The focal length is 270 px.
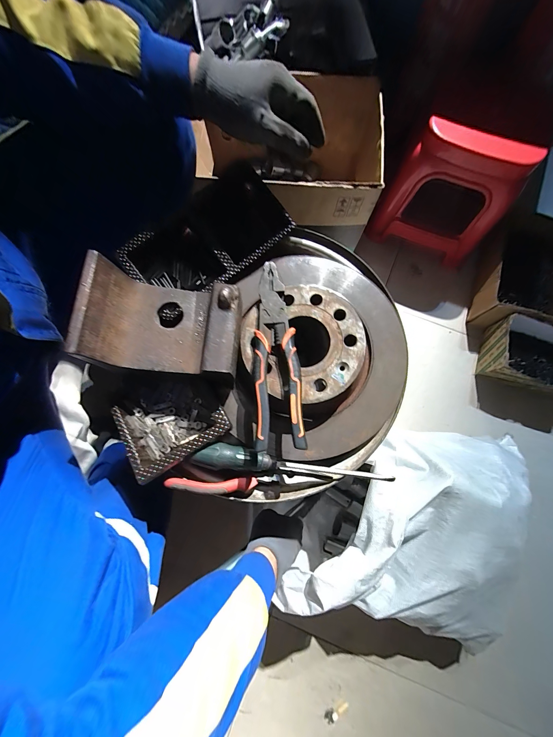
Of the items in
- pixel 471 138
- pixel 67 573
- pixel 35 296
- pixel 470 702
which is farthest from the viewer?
pixel 470 702

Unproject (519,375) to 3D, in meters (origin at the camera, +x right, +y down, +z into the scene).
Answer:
(0.521, 0.016, 0.584)

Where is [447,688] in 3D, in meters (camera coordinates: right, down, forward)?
(0.350, 0.653, 0.557)

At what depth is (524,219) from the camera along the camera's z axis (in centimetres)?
59.2

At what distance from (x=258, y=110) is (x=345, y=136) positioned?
38.1cm

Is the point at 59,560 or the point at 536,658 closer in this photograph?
the point at 59,560

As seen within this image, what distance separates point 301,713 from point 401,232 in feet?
3.55

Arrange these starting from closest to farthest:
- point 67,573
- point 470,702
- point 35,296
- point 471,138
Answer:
point 67,573 → point 35,296 → point 471,138 → point 470,702

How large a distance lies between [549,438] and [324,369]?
0.68 meters

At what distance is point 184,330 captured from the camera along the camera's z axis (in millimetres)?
314

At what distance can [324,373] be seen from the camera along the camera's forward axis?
1.038 feet

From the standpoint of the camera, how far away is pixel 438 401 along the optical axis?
2.191ft

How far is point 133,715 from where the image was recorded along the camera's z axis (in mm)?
160

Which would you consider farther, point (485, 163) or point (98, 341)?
point (485, 163)

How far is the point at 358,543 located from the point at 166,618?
30.0cm

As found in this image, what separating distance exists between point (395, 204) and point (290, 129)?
430mm

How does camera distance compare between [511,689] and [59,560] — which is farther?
[511,689]

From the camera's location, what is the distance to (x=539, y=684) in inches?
22.64

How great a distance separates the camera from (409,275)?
0.72 metres

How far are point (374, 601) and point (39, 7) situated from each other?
811mm

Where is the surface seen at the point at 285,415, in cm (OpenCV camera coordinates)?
(1.1, 5.9, 34.1)

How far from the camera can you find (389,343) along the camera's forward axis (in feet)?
1.16

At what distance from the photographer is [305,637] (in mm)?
589
